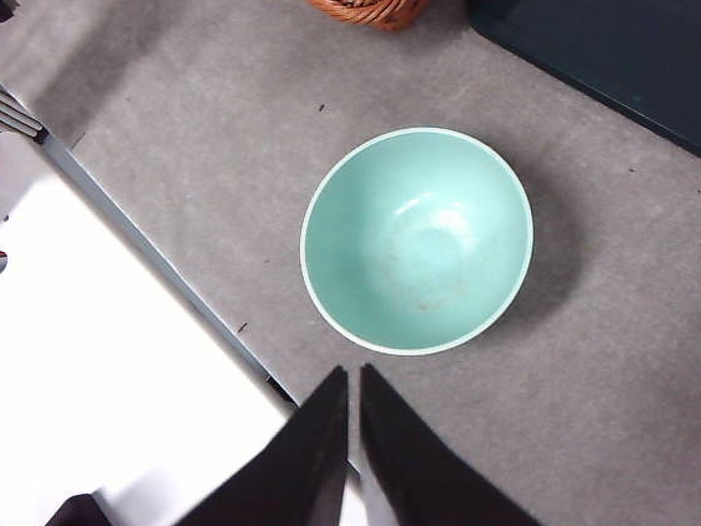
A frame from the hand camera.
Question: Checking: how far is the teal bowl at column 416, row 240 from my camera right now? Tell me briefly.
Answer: 33.6 centimeters from the camera.

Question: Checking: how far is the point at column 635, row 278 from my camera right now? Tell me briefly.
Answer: 29.4 centimeters from the camera.

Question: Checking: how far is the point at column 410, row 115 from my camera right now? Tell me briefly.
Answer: 36.0 centimeters from the camera.

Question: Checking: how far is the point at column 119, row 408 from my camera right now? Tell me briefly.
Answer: 37.6 centimeters from the camera.

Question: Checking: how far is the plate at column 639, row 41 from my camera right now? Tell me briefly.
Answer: 31.7 centimeters from the camera.

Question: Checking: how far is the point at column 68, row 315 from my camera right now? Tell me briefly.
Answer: 40.9 centimeters from the camera.

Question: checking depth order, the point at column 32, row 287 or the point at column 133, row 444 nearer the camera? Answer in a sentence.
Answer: I'd say the point at column 133, row 444.

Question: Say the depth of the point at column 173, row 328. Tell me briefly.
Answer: Around 37.9 centimeters.

